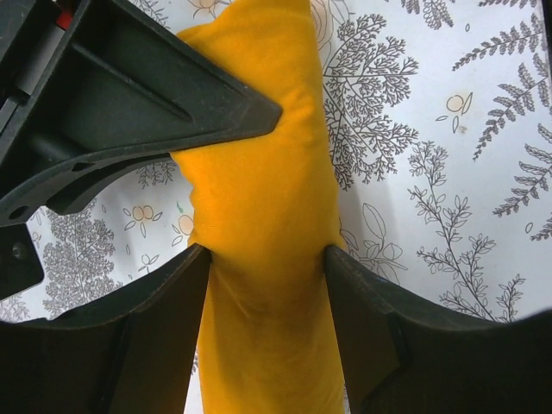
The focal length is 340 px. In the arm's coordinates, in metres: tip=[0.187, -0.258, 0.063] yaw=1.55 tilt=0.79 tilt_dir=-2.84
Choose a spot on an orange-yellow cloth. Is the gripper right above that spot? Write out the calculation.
Orange-yellow cloth: at (265, 191)
Going straight down, the gripper lands at: (266, 250)
Offset right in the picture ≈ 0.001 m
Offset up in the picture ≈ 0.027 m
Picture right, in the arm's axes = (cos(yaw), sin(yaw)) = (cos(1.55), sin(1.55)) = (0.021, 1.000)
Picture up, in the arm's axes = (-sin(yaw), cos(yaw)) = (-1.000, 0.021)
Move = offset right * picture right + offset up * picture up = 0.001 * (0.021, 1.000) + 0.027 * (-1.000, 0.021) = (-0.027, 0.002) m
Goal = tip + move = (0.187, -0.258) + (-0.027, 0.002) = (0.160, -0.256) m
Length of the move = sqrt((-0.027)^2 + 0.002^2) = 0.027 m
Lined up (within 0.02 m)? 0.027 >= 0.02, so no
